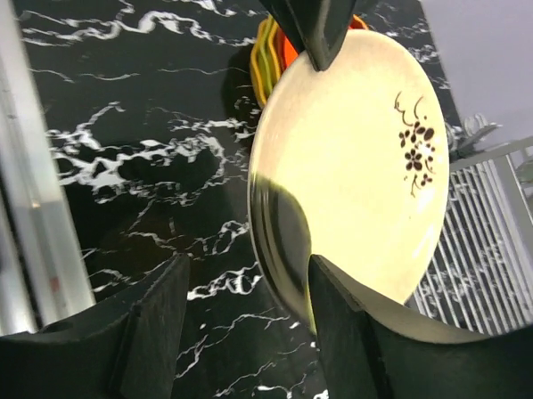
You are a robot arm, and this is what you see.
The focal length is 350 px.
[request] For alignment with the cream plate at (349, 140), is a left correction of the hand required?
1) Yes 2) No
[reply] 2
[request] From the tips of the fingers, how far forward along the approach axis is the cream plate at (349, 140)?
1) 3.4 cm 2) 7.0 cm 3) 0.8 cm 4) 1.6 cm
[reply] 2
